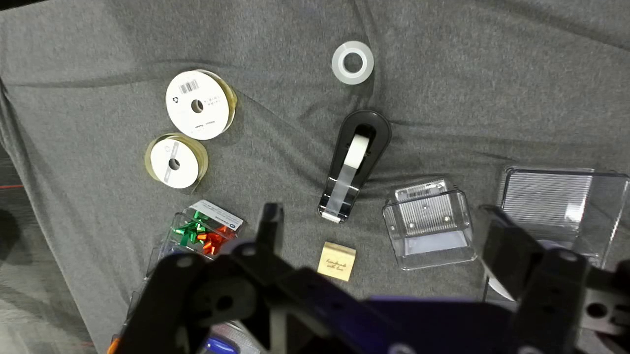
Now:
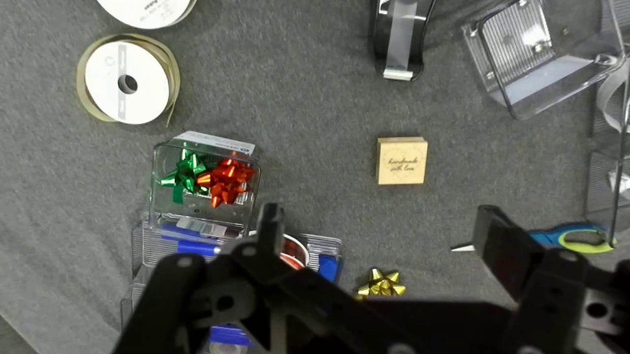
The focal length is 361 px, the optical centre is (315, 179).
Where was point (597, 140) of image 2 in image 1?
[485, 291]
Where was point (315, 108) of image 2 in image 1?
[288, 209]
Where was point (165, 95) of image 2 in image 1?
[195, 176]
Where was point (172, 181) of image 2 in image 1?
[182, 232]
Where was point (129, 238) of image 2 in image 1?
[151, 250]
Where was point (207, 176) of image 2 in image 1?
[205, 235]
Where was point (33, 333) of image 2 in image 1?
[75, 287]
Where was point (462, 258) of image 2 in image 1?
hidden
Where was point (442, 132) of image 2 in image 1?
[371, 251]
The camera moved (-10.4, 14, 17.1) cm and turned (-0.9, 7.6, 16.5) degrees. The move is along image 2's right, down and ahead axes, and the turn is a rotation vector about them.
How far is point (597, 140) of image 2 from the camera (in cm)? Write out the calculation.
In image 1: (485, 291)
Lens distortion: small
Without the rotation = (485, 291) rotated by (0.9, -7.6, -16.5) degrees = (452, 236)
Shift in x = 452 - 597 = -145 px
Pixels from centre = 452 - 315 = 137 px
Depth = (focal length * move right - pixels from centre * move ahead) / shift = (361 * (-10.4) - 137 * 17.1) / (-145) = (-3754.4 - 2342.7) / (-145) = -6097.1 / (-145) = 42.0 cm
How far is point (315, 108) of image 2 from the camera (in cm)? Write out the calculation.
In image 1: (288, 209)
Lens distortion: small
Without the rotation = (288, 209) rotated by (0.9, -7.6, -16.5) degrees = (249, 217)
Shift in y = 217 - 108 = 109 px
Pixels from centre = 217 - 179 = 38 px
Depth = (focal length * move down - pixels from centre * move ahead) / shift = (361 * 14 - 38 * 17.1) / 109 = (5054 - 649.8) / 109 = 4404.2 / 109 = 40.4 cm
